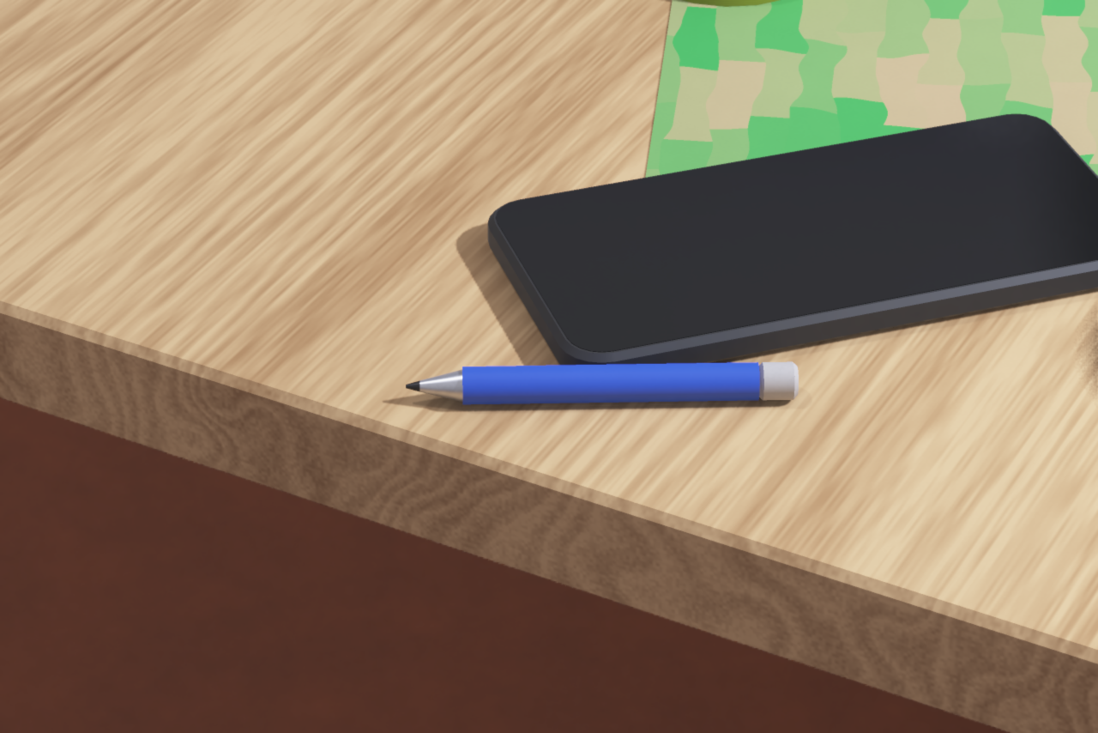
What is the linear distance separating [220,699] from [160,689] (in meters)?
0.035

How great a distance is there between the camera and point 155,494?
2020mm

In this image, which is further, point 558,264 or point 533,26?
point 533,26

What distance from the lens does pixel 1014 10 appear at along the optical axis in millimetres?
924

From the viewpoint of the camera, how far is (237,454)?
0.790m

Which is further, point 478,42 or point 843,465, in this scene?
point 478,42

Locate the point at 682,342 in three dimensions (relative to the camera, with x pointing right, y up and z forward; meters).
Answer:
(0.031, 0.006, 0.777)

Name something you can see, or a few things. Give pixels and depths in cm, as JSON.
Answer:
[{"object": "pen", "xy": [615, 383], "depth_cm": 76.5}]

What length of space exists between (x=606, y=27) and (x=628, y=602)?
0.719ft

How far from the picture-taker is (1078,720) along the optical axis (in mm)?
707

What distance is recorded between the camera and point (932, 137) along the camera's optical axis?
33.53 inches

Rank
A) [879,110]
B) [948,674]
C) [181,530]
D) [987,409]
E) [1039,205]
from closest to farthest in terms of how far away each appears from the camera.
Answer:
1. [948,674]
2. [987,409]
3. [1039,205]
4. [879,110]
5. [181,530]

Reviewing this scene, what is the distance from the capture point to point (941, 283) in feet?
2.611

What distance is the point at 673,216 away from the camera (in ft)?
2.691

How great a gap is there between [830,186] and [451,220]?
0.094 metres

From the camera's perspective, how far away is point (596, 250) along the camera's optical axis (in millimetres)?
808

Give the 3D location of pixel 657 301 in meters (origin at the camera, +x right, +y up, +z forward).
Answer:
(0.025, 0.015, 0.789)

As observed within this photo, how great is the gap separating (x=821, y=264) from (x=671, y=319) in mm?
44
